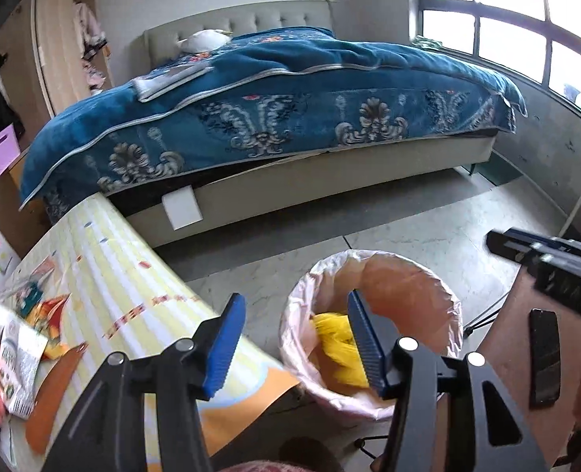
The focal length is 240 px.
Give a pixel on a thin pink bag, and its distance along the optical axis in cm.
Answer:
[297, 352], 28.7 cm

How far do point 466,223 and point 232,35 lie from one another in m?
2.169

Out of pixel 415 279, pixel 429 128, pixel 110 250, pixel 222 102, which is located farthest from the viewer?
pixel 429 128

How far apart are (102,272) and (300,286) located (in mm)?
267

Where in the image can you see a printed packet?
(15,372)

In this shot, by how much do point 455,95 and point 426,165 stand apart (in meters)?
0.291

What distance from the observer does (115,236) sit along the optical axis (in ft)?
0.887

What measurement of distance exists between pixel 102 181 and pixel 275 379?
548 mm

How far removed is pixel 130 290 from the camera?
0.196 metres

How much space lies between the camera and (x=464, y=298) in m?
0.563

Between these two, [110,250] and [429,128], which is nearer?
[110,250]

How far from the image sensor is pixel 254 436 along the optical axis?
38.7 cm

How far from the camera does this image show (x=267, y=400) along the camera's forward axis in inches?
5.32

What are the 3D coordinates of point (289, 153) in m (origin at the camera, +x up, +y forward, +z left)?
(0.192, 0.543, 0.002)

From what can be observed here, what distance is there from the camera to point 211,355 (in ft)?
0.223

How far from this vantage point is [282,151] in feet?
1.746

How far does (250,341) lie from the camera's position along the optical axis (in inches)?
22.06

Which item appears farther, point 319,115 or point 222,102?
point 319,115

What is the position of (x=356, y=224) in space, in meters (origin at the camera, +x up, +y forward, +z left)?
(0.039, 0.808, -0.225)
